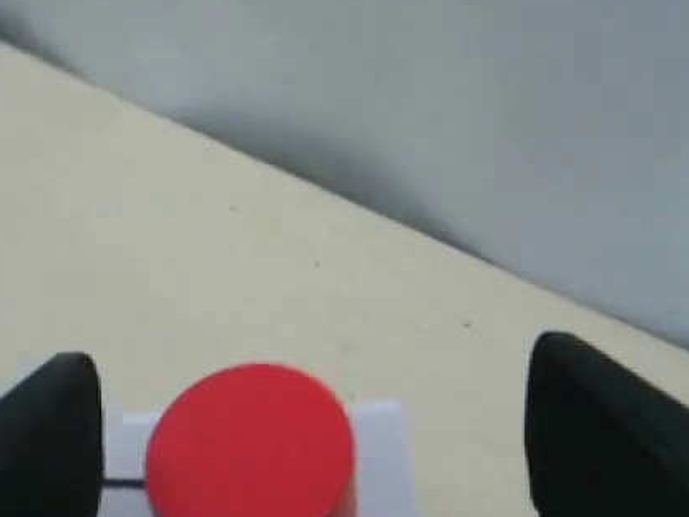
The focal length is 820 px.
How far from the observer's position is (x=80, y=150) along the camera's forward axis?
0.281 meters

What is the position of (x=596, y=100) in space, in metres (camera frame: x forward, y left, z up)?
(0.190, -0.057, 0.036)

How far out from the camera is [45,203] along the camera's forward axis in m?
0.261

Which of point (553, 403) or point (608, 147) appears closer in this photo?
point (553, 403)

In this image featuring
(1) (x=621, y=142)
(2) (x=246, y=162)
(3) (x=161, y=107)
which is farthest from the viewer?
(3) (x=161, y=107)

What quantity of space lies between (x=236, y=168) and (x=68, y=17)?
99 mm

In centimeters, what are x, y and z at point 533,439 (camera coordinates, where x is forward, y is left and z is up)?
(12.1, -2.7, -2.6)

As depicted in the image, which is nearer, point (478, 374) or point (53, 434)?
point (53, 434)

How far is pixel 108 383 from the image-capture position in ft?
0.693

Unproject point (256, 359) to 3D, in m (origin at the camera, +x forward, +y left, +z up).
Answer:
(0.215, 0.023, -0.027)

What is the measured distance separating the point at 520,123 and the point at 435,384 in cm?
6.8

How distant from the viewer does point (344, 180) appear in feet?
0.869

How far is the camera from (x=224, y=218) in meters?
0.254

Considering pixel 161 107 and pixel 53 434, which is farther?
pixel 161 107

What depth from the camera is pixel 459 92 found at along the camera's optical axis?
0.213m

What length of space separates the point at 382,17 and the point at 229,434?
0.123 metres

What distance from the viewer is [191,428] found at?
5.36 inches

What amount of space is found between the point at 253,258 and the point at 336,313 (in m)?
0.033

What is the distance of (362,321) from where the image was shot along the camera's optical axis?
0.224 metres

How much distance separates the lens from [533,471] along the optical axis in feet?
0.401

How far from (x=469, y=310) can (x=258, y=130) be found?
9.9 centimetres

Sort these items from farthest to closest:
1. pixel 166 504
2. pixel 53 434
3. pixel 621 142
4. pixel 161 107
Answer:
pixel 161 107 > pixel 621 142 > pixel 166 504 > pixel 53 434

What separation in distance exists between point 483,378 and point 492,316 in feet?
0.068
